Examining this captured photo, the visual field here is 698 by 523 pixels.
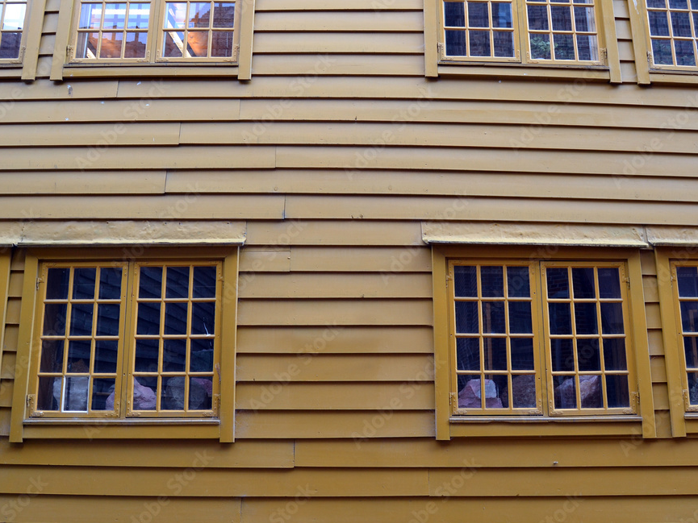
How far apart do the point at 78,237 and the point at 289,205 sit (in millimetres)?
1853

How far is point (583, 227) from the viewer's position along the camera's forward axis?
15.5 feet

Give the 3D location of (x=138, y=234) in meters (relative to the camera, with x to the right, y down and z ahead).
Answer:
(-1.83, -0.23, 4.57)

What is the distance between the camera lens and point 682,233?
477 cm

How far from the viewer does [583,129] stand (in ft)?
16.2

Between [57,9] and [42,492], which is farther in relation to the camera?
[57,9]

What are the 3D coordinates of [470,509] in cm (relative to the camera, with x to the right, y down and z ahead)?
(99, 203, 436)

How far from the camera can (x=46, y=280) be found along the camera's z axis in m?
4.55

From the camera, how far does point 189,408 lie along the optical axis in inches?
173

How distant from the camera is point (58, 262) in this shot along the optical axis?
15.0 ft

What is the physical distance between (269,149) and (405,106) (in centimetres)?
131

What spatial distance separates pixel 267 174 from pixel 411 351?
6.52ft

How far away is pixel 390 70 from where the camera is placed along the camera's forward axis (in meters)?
4.97

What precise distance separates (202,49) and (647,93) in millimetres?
4231

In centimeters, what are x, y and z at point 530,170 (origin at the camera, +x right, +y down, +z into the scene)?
(163, -82, 481)

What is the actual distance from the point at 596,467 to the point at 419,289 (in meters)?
2.05

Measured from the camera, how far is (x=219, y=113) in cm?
483

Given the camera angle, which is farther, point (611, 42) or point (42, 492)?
point (611, 42)

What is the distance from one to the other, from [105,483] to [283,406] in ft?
5.20

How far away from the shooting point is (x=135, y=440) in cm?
433
